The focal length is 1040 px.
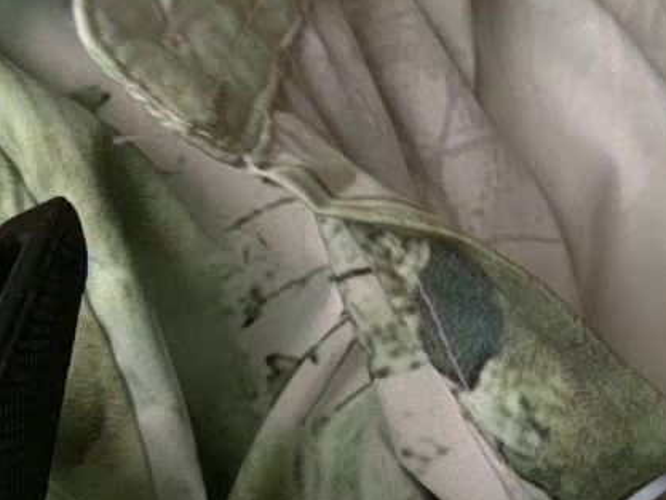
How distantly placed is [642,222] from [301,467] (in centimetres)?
10.7

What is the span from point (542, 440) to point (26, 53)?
0.101 meters

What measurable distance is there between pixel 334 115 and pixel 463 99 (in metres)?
0.042

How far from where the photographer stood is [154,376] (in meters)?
0.154

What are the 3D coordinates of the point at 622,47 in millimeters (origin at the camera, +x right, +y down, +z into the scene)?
(65, -46, 235)

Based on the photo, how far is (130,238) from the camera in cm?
16.0

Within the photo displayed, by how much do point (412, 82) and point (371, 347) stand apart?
5.7 cm

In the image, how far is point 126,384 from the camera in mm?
154

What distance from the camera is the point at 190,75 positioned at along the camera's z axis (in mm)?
133

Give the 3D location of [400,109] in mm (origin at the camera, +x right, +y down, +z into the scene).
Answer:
(11, -25, 186)

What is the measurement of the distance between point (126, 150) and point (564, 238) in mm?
95

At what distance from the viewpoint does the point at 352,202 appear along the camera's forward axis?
139 millimetres

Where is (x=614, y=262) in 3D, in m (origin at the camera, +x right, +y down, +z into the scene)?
(0.059, 0.003, 0.218)

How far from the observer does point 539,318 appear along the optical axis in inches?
5.32

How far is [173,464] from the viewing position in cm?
15.1

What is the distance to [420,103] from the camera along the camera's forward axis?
0.188m

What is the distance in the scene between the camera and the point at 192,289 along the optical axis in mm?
164
